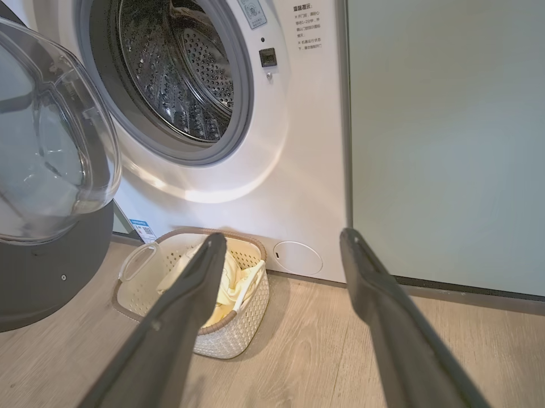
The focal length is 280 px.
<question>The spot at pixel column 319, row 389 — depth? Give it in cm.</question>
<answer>About 46.9 cm.</answer>
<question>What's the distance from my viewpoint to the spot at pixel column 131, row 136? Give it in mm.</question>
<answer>It's roughly 571 mm from the lens.</answer>
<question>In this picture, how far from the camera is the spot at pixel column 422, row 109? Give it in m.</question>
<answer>Somewhere near 0.325 m.</answer>
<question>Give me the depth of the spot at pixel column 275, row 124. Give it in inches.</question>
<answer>It's 16.8 in away.</answer>
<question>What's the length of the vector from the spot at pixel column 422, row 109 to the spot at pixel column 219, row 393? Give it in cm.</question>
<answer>That's roughly 56.3 cm.</answer>
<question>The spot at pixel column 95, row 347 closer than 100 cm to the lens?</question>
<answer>yes</answer>
